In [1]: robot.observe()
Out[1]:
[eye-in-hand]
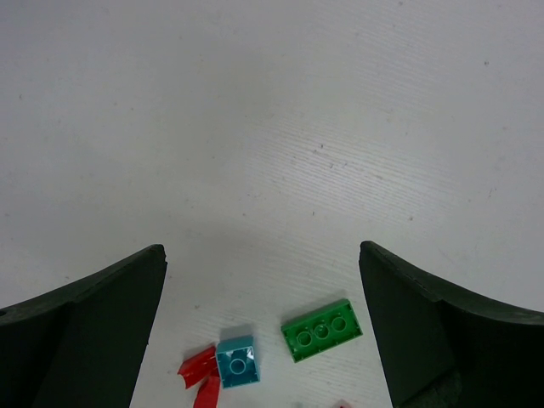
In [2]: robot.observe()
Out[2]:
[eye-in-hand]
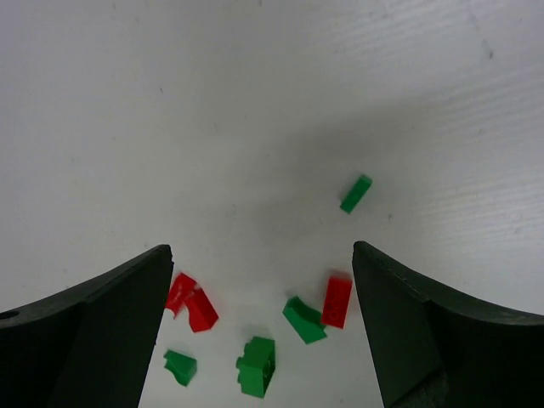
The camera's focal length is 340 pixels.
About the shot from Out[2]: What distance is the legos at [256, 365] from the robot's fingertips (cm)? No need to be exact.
15 cm
